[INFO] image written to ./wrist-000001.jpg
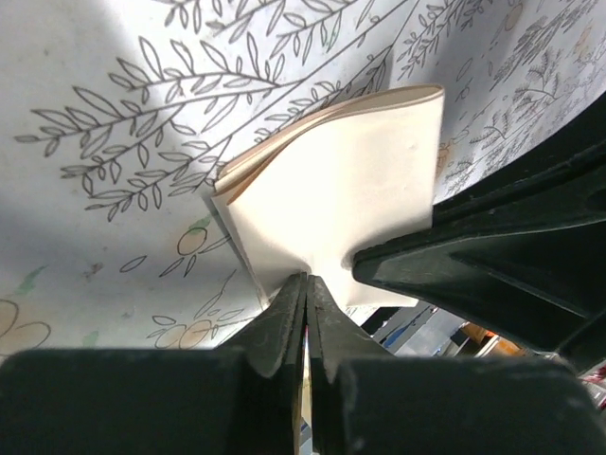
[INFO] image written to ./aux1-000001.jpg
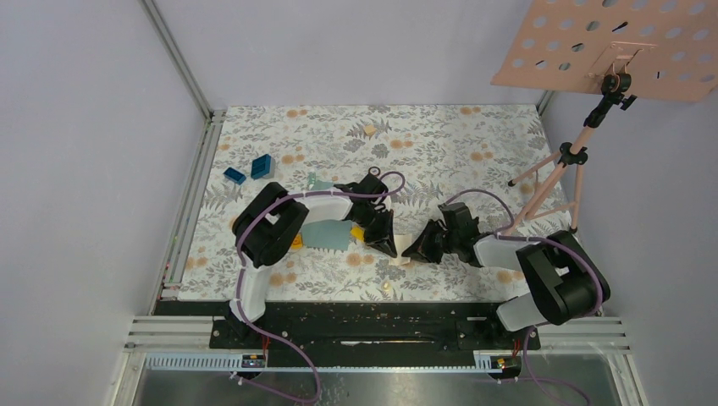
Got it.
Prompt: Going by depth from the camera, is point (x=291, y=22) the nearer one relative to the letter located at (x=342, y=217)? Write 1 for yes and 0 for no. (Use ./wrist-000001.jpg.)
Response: 1

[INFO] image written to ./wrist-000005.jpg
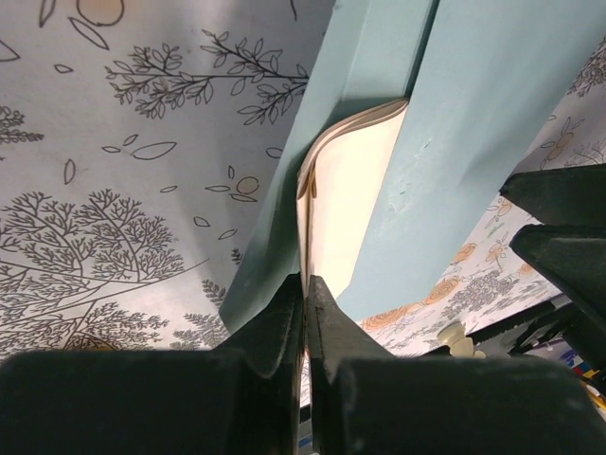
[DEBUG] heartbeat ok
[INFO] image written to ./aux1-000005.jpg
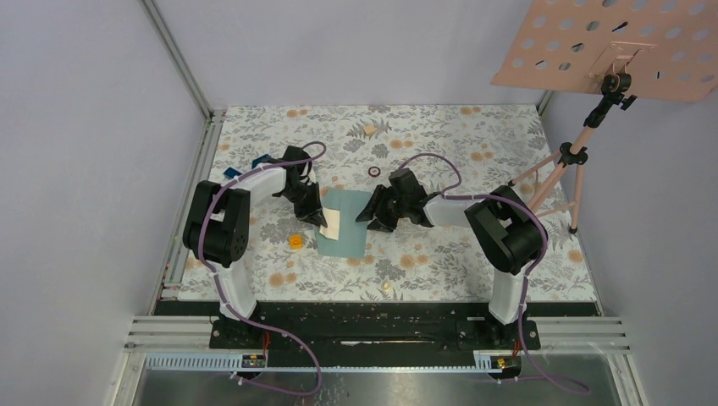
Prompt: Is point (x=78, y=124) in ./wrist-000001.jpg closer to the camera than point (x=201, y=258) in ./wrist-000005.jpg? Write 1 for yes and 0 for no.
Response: 1

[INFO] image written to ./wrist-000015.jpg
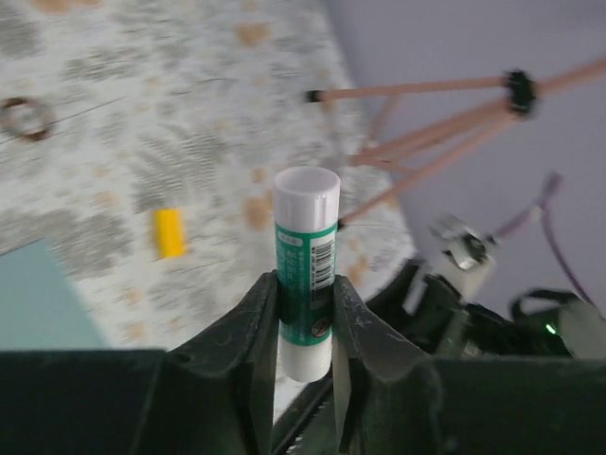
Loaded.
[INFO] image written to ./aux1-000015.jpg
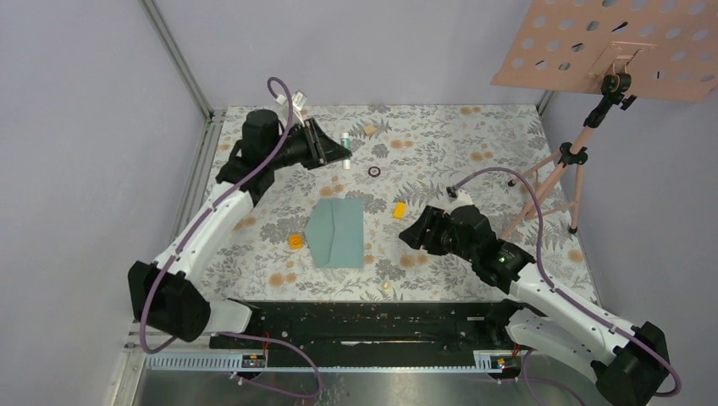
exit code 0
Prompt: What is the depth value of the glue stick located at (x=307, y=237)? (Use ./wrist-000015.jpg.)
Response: 11.7 centimetres.

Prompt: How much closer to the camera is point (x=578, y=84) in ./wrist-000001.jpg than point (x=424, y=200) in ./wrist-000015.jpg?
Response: 59.1 centimetres.

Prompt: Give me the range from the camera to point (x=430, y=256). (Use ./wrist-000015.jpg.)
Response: 87.9 centimetres.

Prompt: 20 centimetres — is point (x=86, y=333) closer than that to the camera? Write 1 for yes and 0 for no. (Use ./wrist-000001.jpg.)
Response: 1

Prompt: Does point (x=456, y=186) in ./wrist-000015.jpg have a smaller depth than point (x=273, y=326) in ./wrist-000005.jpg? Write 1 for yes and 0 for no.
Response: 0

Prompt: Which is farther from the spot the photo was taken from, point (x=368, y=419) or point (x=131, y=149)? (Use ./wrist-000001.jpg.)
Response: Point (x=131, y=149).

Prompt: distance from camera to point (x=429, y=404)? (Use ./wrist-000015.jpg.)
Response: 3.1 centimetres.

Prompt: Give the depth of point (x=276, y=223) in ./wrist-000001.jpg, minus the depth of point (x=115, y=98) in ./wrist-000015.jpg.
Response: -31.4 centimetres.

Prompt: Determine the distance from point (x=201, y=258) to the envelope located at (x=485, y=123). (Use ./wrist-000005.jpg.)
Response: 11.9 centimetres.

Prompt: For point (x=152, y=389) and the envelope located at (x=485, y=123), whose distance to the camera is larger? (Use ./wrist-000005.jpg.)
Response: The envelope located at (x=485, y=123).

